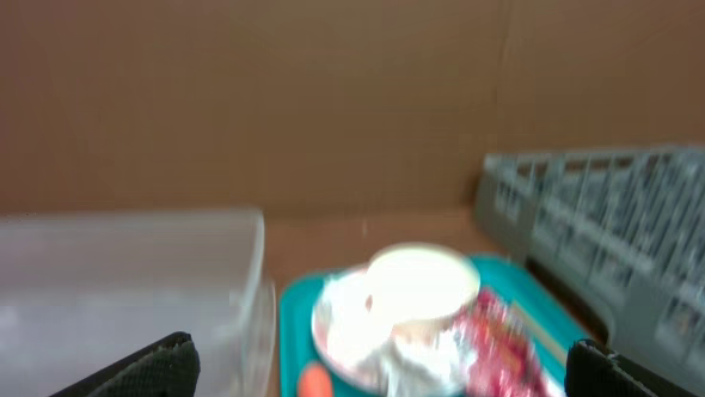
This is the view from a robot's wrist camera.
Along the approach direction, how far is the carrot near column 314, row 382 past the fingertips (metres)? 0.160 metres
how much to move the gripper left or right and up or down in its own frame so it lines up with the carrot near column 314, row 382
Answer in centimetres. left 5.7 centimetres, down 19.6 centimetres
